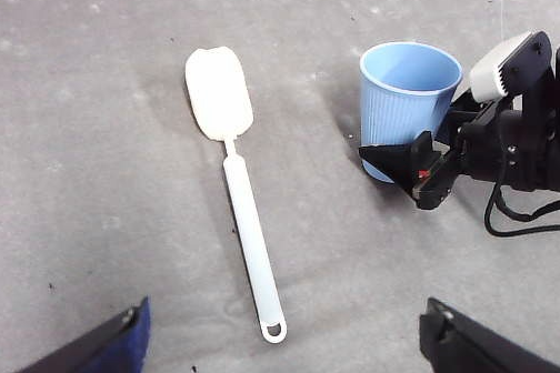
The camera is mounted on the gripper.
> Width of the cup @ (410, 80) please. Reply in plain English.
Close to 7.3 cm.
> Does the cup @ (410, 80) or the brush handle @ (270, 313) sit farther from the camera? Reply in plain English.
The cup.
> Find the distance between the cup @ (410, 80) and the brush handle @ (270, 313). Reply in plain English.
I get 24.2 cm.
